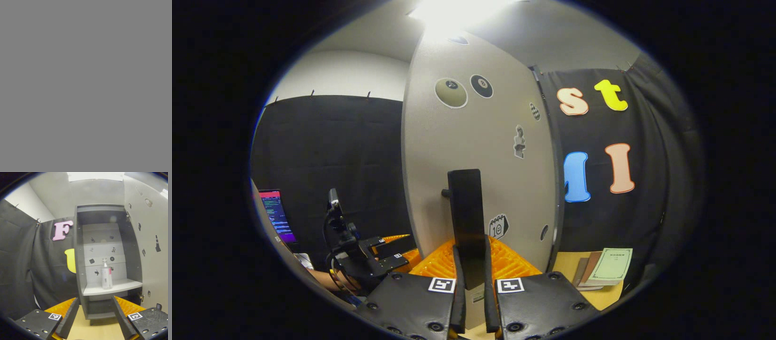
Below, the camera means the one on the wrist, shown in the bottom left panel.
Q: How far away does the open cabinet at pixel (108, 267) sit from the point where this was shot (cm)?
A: 44.1 cm from the camera.
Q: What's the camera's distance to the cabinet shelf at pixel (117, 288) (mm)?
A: Its depth is about 402 mm.
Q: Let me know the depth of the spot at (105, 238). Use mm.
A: I'd estimate 729 mm.
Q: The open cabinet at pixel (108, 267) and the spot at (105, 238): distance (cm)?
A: About 39.6 cm apart.
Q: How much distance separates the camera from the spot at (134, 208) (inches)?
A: It's 12.7 in away.
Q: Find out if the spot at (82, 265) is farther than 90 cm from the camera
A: no
